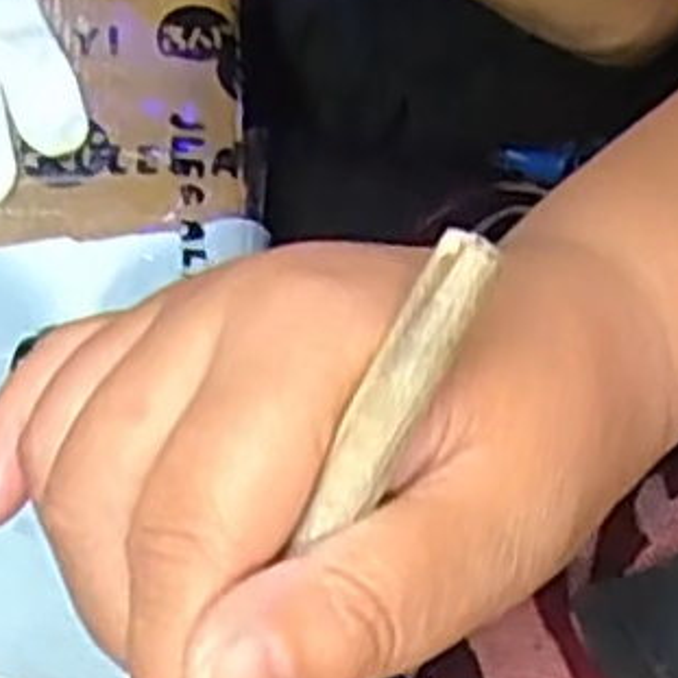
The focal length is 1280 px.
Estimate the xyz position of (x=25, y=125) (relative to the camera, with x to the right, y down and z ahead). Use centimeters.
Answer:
(-12.3, -8.3, 49.4)

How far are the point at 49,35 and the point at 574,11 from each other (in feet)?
0.686

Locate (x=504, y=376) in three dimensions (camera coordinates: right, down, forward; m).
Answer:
(0.027, 0.006, 0.215)

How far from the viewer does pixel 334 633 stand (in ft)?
0.616

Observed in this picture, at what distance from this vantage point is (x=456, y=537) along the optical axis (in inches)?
7.97

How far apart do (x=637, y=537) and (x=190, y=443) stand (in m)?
0.122

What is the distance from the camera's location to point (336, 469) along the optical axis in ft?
0.655

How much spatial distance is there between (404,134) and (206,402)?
0.527 meters

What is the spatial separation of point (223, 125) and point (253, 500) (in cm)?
33.6

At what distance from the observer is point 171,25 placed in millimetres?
527

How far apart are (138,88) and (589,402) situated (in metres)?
0.329

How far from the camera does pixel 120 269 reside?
0.474m

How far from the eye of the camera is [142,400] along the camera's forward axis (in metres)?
0.210

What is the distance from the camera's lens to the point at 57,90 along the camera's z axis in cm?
50.1

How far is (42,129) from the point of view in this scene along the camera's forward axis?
19.44 inches

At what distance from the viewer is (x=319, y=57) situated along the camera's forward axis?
68.1 centimetres

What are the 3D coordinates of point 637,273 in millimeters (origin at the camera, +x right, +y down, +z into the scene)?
(58, -13, 250)
